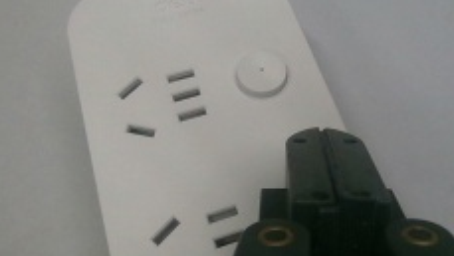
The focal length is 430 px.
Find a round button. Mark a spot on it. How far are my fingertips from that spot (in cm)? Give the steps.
Where the fingertips would meet: pixel (307, 163), depth ≈ 11.2 cm
Round button: pixel (262, 76), depth ≈ 12.3 cm
Forward = object depth - fingertip depth = 12.3 - 11.2 = 1.1 cm
Right of the fingertips ≈ -1.2 cm
Down from the fingertips ≈ -2.4 cm
Total distance = √(forward² + right² + down²) = √(1.1² + (-1.2)² + (-2.4)²) = 2.9 cm
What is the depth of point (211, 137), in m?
0.12
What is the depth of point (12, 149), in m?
0.14
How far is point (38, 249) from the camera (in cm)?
13.2
